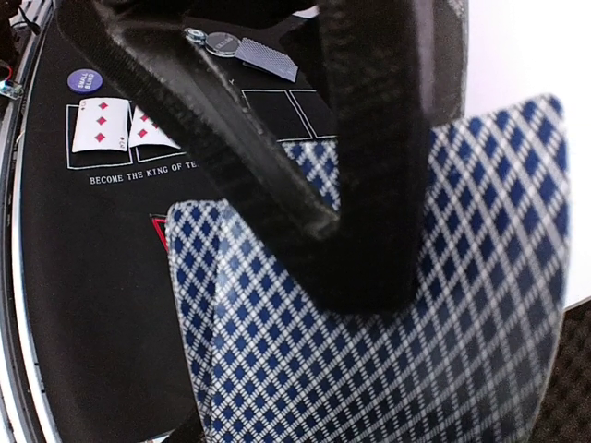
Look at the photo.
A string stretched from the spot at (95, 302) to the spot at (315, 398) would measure 24.2 cm.
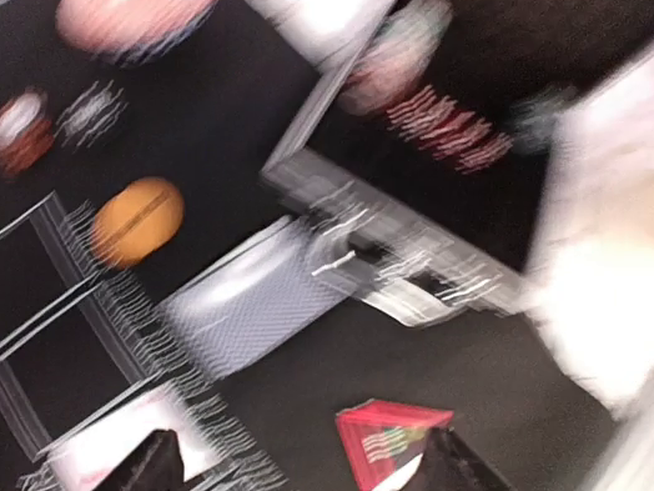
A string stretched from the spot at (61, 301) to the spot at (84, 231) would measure 4.9 cm.
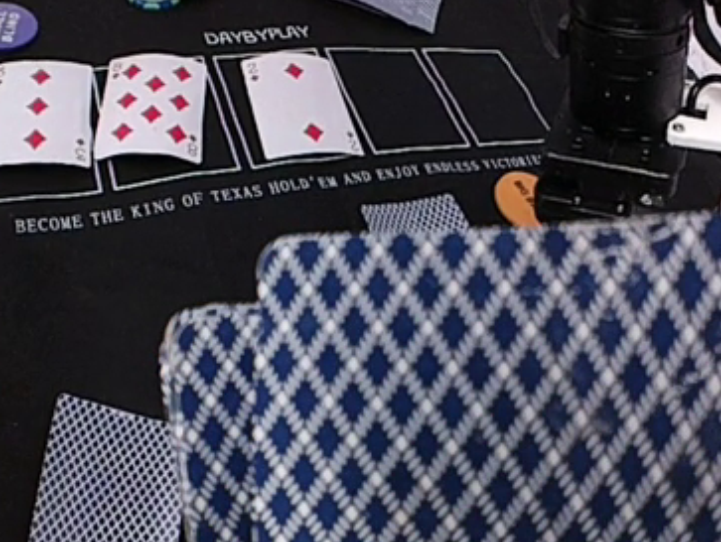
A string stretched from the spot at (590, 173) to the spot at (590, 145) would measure 1.4 cm.
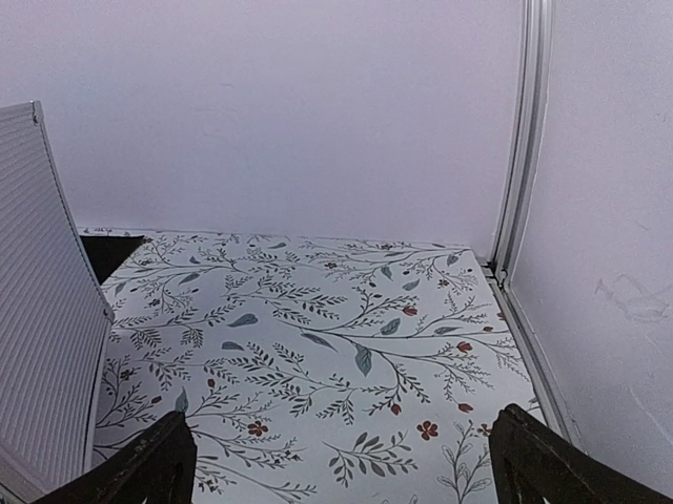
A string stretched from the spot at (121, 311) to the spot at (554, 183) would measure 52.0 cm.
